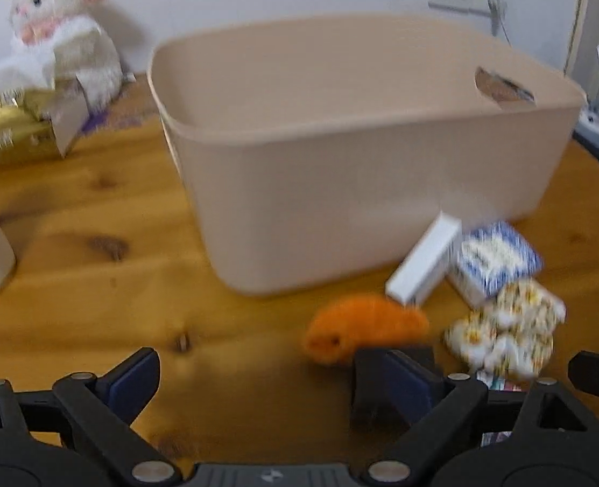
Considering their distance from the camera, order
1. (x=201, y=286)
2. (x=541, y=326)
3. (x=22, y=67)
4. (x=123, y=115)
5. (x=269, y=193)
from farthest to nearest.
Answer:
(x=123, y=115) > (x=22, y=67) > (x=201, y=286) > (x=541, y=326) > (x=269, y=193)

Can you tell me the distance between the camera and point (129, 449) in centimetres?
6.3

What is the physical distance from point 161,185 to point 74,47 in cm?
24.4

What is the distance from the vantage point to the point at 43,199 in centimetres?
32.4

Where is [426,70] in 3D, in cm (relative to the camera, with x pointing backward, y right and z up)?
(-38.1, 13.5, 18.1)

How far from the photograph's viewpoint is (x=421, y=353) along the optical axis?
7.22 inches

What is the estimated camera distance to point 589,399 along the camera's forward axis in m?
0.186

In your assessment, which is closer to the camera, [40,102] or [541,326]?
[541,326]

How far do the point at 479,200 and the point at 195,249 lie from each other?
0.194 meters

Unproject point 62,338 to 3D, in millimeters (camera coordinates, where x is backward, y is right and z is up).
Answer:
(-218, -149, -59)

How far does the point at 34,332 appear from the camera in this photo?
0.717 feet

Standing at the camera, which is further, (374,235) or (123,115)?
(123,115)

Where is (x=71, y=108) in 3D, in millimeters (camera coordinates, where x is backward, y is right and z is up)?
(-392, -258, 159)

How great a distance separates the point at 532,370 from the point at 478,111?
0.138m

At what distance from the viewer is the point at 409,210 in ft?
0.720

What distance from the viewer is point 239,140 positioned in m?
0.155

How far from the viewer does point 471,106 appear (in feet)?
1.196

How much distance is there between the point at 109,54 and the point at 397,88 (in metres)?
0.374

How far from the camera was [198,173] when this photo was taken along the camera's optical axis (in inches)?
6.99

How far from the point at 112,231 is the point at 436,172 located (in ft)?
0.774

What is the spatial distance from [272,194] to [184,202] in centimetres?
15.6

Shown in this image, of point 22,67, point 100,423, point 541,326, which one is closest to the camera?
point 100,423
